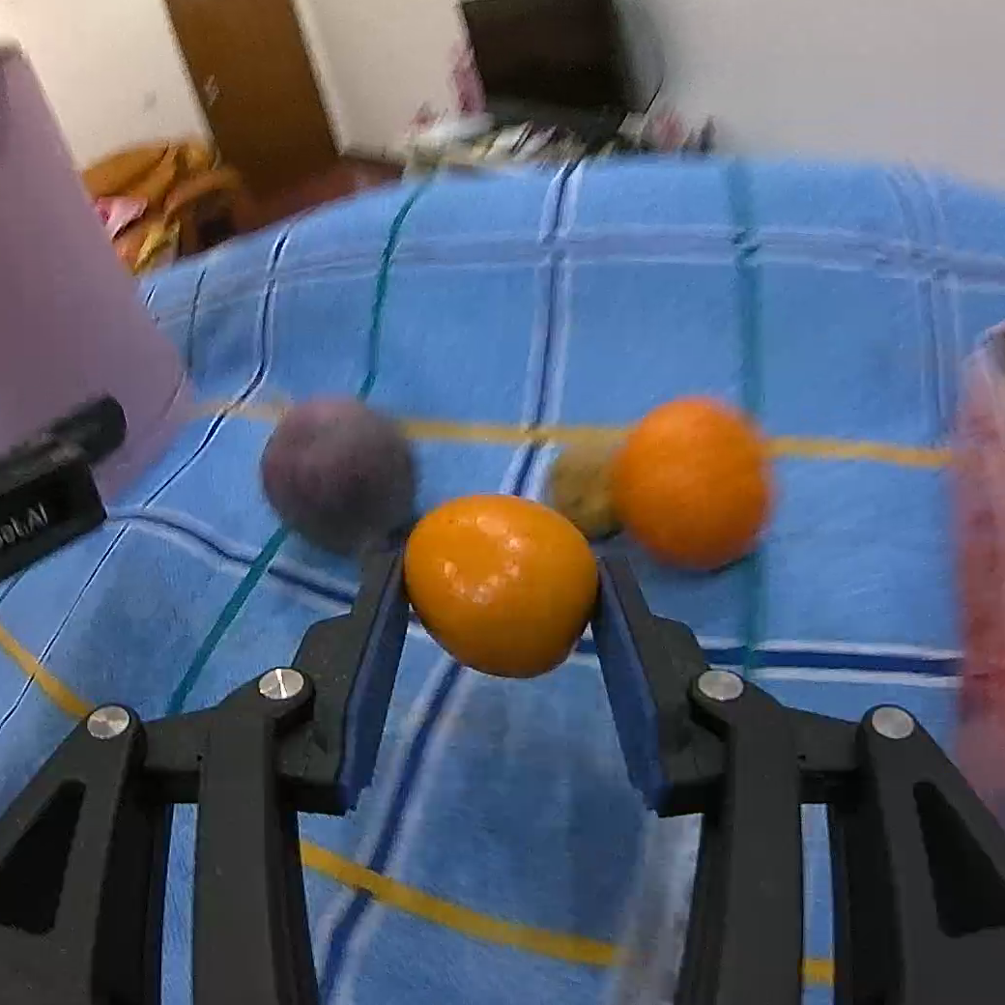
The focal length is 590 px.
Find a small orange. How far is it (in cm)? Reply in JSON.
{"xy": [501, 574], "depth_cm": 10.2}
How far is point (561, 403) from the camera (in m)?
0.223
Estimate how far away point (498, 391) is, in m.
0.234
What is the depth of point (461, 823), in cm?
11.8
